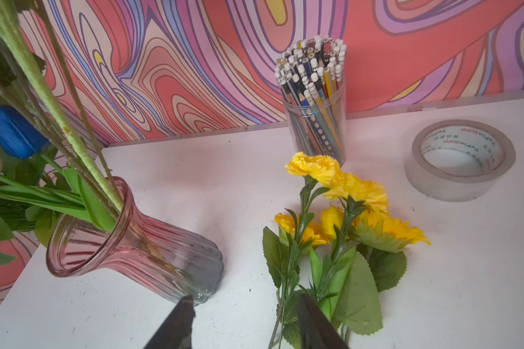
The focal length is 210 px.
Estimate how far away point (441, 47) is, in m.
0.328
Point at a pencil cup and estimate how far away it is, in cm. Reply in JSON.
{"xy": [316, 121], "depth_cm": 29.3}
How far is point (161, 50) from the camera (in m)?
0.460
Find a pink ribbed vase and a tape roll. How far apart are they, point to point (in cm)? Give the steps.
Pink ribbed vase: at (170, 259), depth: about 27.3 cm
Tape roll: at (461, 156), depth: about 31.2 cm
Offset in the image plane: about 44.0 cm
Depth offset = 31.2 - 27.3 = 3.9 cm
Straight-line distance = sqrt(offset in the image plane^2 + depth offset^2) = sqrt(44.0^2 + 3.9^2) = 44.2 cm
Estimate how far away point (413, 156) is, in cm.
29.4
